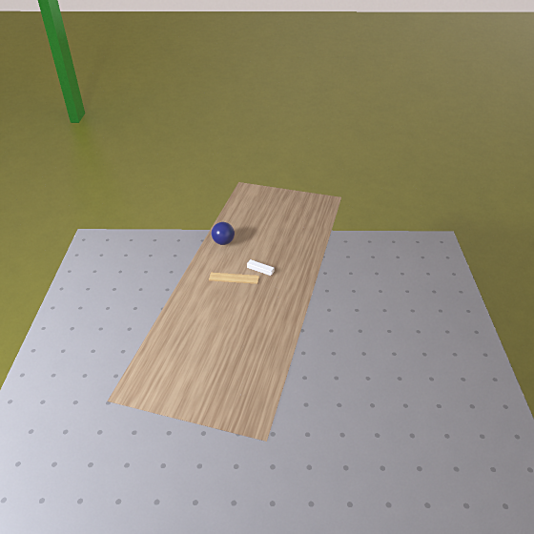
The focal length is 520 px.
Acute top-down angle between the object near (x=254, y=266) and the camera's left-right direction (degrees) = 27
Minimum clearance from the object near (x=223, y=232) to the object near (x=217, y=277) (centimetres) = 7.8
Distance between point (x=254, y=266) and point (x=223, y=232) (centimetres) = 10.1
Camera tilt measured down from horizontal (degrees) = 41
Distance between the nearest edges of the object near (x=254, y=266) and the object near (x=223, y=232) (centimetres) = 6.7
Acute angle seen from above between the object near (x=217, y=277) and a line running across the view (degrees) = 6
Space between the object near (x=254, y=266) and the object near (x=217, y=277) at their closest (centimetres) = 1.3
